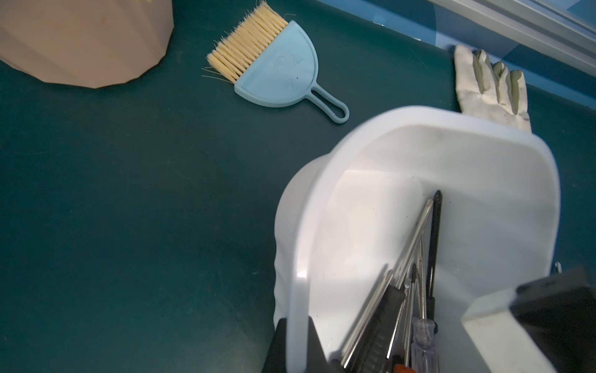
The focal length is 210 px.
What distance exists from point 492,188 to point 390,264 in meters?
0.081

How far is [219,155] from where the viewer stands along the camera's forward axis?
19.8 cm

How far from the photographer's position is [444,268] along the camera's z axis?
164 millimetres

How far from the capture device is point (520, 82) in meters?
0.304

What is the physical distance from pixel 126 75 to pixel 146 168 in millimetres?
79

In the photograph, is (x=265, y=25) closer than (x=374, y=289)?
No

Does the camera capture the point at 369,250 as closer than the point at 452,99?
Yes

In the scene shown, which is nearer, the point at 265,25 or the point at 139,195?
the point at 139,195

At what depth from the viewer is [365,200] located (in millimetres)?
149

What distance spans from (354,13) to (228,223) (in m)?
0.302

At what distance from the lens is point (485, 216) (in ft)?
0.471

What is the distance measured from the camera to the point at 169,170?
0.185 meters

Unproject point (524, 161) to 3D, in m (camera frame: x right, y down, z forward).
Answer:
(0.123, -0.017, 0.111)

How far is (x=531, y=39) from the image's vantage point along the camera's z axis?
261 mm

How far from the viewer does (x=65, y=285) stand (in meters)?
0.152

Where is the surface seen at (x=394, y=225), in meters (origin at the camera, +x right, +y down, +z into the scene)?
(0.076, 0.023, 0.160)
